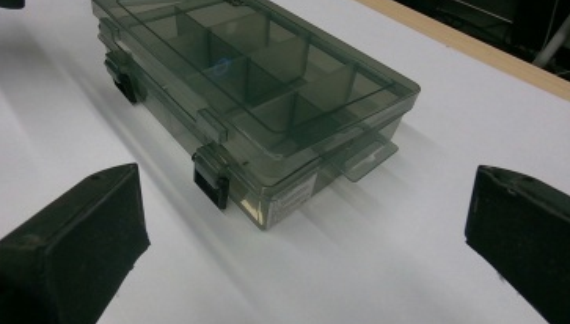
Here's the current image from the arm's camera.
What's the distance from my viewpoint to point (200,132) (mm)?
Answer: 187 mm
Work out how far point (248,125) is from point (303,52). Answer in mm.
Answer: 137 mm
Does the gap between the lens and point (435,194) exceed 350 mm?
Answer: Nope
